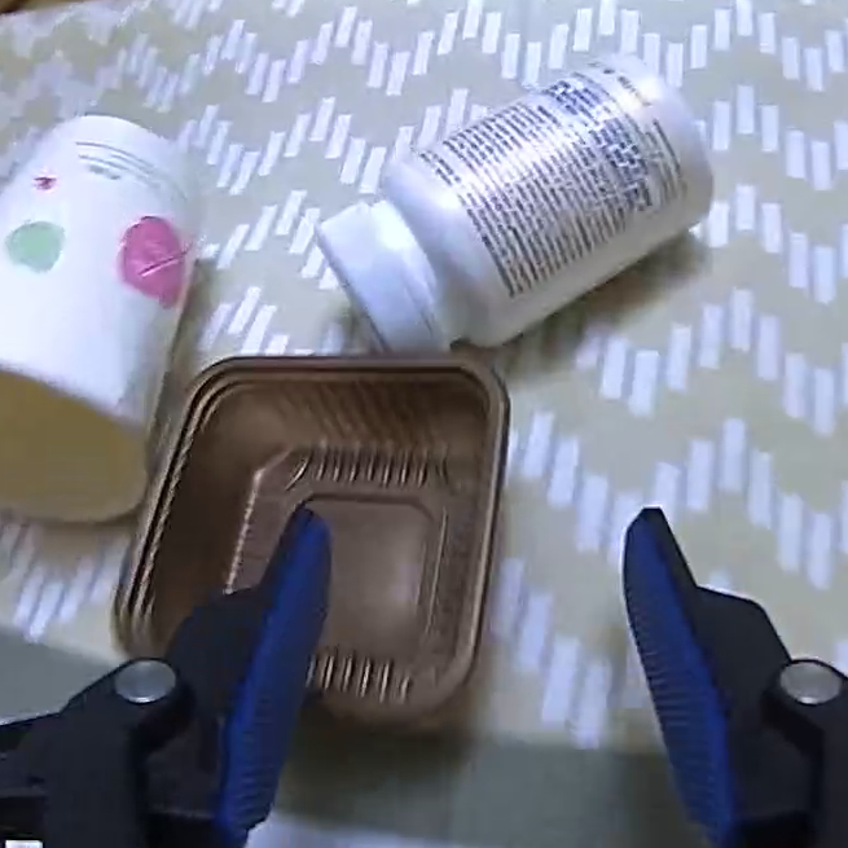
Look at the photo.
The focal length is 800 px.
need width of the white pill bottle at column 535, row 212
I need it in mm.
44 millimeters wide.

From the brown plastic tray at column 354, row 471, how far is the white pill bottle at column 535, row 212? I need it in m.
Straight line: 0.065 meters.

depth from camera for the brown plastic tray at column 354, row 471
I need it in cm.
Looks like 16.3 centimeters.

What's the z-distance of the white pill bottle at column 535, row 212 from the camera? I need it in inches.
Roughly 6.2 inches from the viewpoint.

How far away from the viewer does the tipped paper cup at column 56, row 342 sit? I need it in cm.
13.4 centimeters or so.

